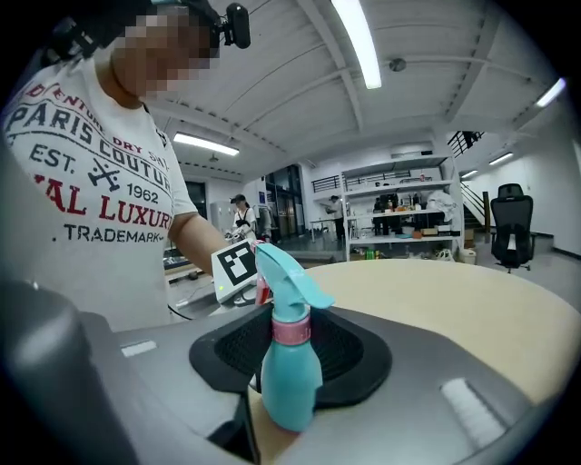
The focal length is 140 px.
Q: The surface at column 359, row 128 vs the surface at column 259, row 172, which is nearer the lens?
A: The surface at column 359, row 128, it seems.
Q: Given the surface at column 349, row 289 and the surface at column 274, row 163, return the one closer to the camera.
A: The surface at column 349, row 289 sits closer.
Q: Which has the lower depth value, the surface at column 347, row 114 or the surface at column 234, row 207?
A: The surface at column 347, row 114 is nearer the lens.
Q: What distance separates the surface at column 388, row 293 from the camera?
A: It's 1.1 feet away.
